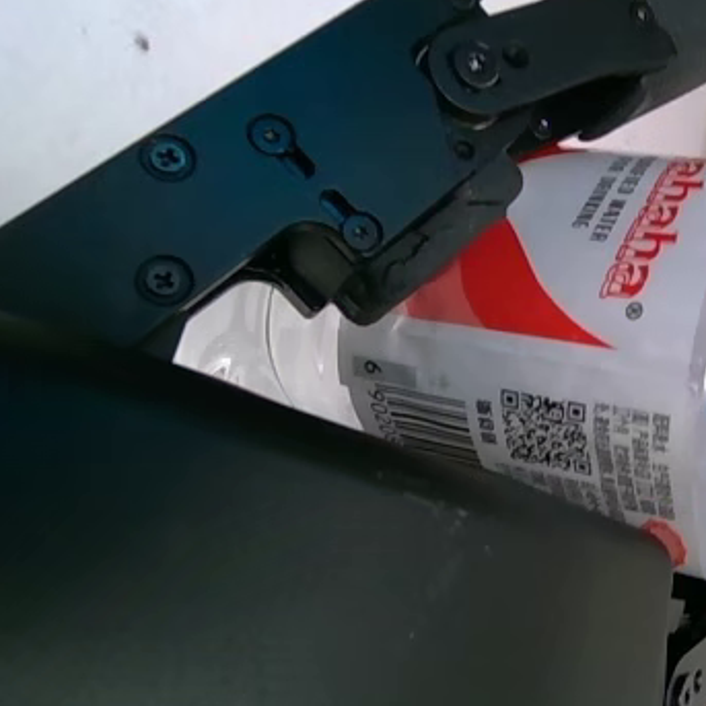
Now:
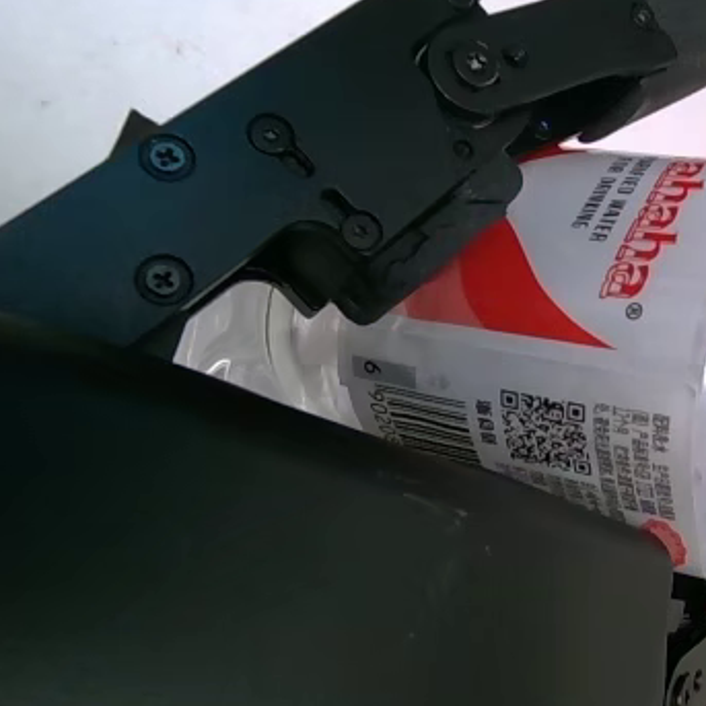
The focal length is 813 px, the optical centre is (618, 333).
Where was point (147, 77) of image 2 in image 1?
out of view
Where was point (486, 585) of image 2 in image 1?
on the gripper
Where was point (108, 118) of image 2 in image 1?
out of view
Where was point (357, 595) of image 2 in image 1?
on the gripper
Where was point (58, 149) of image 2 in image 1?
out of view
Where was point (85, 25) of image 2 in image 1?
out of view
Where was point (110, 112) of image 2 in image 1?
out of view
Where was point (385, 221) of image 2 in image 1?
on the gripper
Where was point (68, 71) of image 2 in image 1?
out of view
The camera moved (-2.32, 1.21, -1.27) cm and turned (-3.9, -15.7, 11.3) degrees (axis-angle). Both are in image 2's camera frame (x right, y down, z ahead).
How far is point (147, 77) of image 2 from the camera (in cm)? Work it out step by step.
Match in image 1: out of view, so can't triangulate
Estimated depth ≈ 18.7 cm
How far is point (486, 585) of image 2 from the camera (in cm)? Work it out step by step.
Match in image 1: it moves with the camera, so can't triangulate
Estimated depth ≈ 7.1 cm
